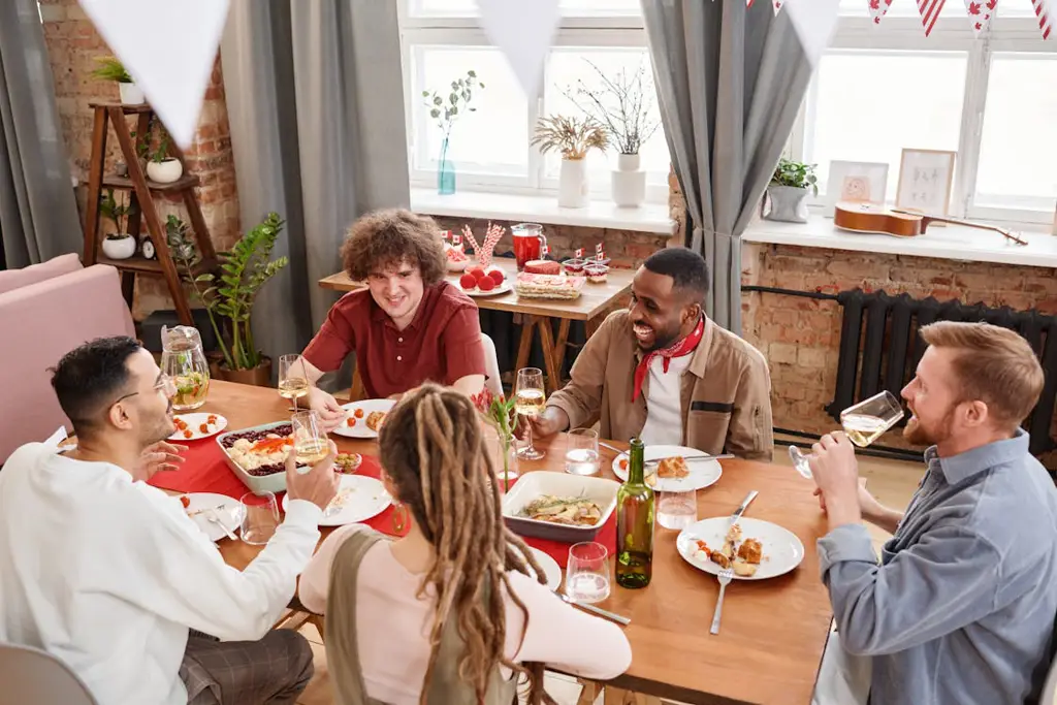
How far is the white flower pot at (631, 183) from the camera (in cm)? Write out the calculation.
Opposite edges: (628, 153), (628, 207)
True span parallel to the image plane ≈ 22.7 cm
Apparent span = 207 − 153 = 54 px
Focal length ≈ 1010 px
Depth = focal length × true span / apparent span = 1010 × 22.7 / 54 = 424.6 cm
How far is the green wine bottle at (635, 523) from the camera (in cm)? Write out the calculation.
Opposite edges: (638, 438), (633, 588)
True span parallel to the image plane ≈ 25.8 cm
Apparent span = √((638 − 633)² + (588 − 438)²) = 150 px
Depth = focal length × true span / apparent span = 1010 × 25.8 / 150 = 173.7 cm
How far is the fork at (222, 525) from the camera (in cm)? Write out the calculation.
Opposite edges: (206, 511), (237, 538)
True span parallel to the image plane ≈ 7.9 cm
Apparent span = √((237 − 206)² + (538 − 511)²) = 41 px
Depth = focal length × true span / apparent span = 1010 × 7.9 / 41 = 194.6 cm
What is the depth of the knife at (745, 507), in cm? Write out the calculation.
Opposite edges: (756, 490), (730, 524)
True span parallel to the image plane ≈ 8.3 cm
Apparent span = √((756 − 730)² + (524 − 490)²) = 43 px
Depth = focal length × true span / apparent span = 1010 × 8.3 / 43 = 195.0 cm
